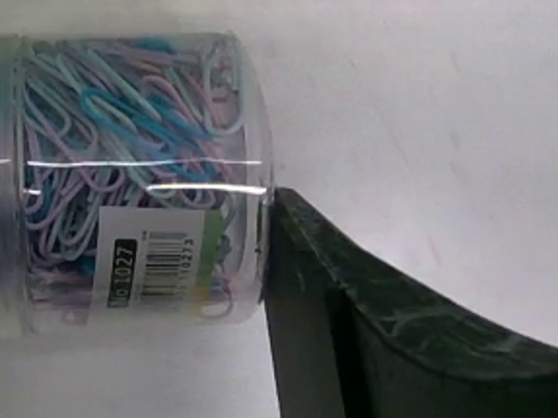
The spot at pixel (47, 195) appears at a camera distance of 116 mm.
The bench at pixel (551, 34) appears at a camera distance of 200 mm.
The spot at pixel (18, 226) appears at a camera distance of 117 mm.
